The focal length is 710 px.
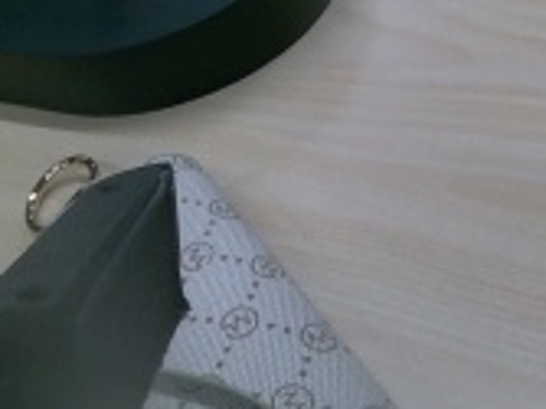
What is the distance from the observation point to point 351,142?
22.4 cm

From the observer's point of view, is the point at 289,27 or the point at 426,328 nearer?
the point at 426,328

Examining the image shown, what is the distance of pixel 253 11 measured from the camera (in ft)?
0.80

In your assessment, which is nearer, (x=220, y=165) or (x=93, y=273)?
(x=93, y=273)

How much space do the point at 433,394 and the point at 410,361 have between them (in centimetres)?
1.0

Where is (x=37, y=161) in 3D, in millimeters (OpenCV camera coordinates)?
(-81, -15, 259)

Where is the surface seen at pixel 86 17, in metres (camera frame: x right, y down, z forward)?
(-0.077, -0.079, 0.305)

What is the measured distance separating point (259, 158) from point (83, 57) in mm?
69

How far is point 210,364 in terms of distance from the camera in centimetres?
15.7

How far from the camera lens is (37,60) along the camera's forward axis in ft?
0.82

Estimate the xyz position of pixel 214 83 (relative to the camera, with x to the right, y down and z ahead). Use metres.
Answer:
(-0.020, -0.043, 0.254)

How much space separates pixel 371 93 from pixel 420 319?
0.282ft

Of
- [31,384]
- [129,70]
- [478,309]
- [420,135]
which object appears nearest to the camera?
[31,384]

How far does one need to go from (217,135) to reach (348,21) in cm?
6.8

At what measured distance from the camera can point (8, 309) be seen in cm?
7.2

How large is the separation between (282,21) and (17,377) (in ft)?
0.66

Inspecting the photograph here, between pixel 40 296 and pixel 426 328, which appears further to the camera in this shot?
pixel 426 328

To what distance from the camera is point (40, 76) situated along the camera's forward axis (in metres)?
0.26

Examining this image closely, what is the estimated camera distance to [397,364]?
0.18m

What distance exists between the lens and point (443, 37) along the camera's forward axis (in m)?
0.24

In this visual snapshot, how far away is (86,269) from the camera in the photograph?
7.8 centimetres

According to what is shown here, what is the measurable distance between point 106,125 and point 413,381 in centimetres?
14.6

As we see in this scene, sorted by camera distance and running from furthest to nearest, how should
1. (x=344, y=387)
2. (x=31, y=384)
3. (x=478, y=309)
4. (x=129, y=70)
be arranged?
(x=129, y=70) > (x=478, y=309) > (x=344, y=387) > (x=31, y=384)
